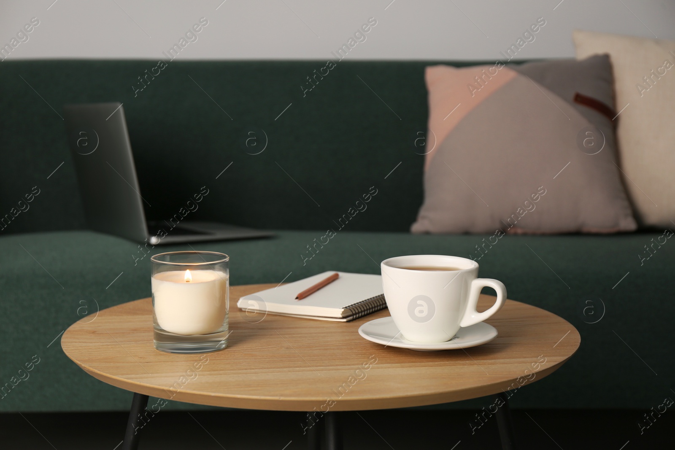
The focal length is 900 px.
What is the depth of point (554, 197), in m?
1.761
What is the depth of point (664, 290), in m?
1.524
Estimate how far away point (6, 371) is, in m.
1.506
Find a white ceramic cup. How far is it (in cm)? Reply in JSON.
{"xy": [435, 295], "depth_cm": 91.6}
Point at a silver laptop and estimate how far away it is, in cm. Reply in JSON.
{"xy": [122, 183], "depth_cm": 165.4}
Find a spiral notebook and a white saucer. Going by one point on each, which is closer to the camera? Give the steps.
Spiral notebook: at (323, 300), depth: about 108.3 cm
White saucer: at (395, 337), depth: about 95.4 cm
Compare the depths: 95.4 < 108.3
Closer to the camera: white saucer
